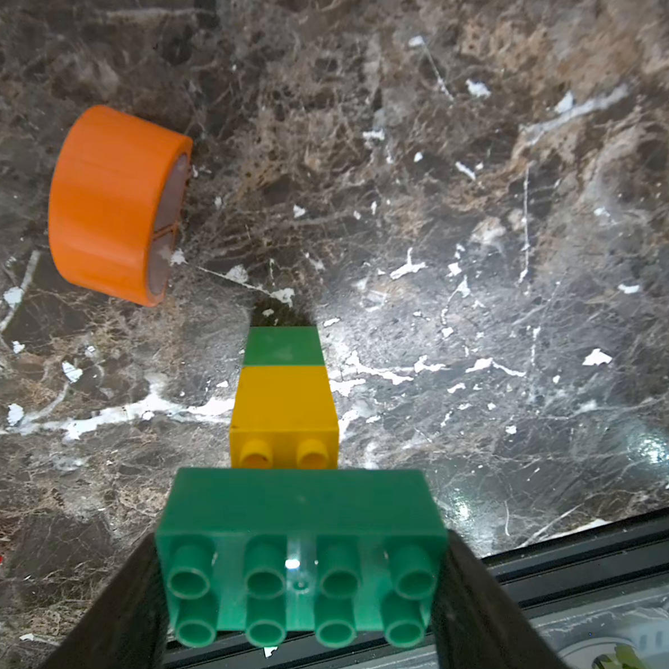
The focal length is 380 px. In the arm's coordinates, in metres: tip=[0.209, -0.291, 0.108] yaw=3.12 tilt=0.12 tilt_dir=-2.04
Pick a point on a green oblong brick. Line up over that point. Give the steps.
Green oblong brick: pixel (276, 344)
Spot straight below the gripper: (297, 553)
Error right in the image ≈ -0.004 m
Error up in the image ≈ 0.024 m
Image right, in the arm's axes = (cos(yaw), sin(yaw)) = (cos(3.12), sin(3.12)) = (-1.000, 0.022)
Image up, in the arm's axes = (-sin(yaw), cos(yaw)) = (-0.022, -1.000)
Move = error right * image right + error up * image up = -0.004 * (-1.000, 0.022) + 0.024 * (-0.022, -1.000) = (0.003, -0.024) m
Goal = tip + move = (0.209, -0.291) + (0.003, -0.024) = (0.212, -0.315) m
Distance to move = sqrt(0.003^2 + (-0.024)^2) = 0.024 m
Lined up before moving (within 0.02 m)? 0.024 >= 0.02, so no
